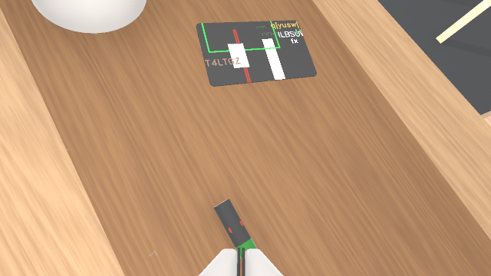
what correction lines the end effector up with the card? horizontal and vertical
I need it in mm. -> Slide 10 millimeters to the right and 107 millimeters up.
Give me the fingertip distance to the battery. I need it in mm. -> About 41 millimeters from the battery.
image from the wrist: is it up or down to get on the point at column 421, row 148 -> Head up to aim at the point at column 421, row 148.
Which way, and how far, should the hand shift sideways to be centered on the point at column 421, row 148, in mm? -> That's 141 millimeters to the right.
Relative to the claw's center line in the wrist camera, how far up or down is the point at column 336, row 60, in mm? -> Jog 104 millimeters up.
What is the remaining forward travel for the fingers to reach the card, in mm? -> 108 millimeters.
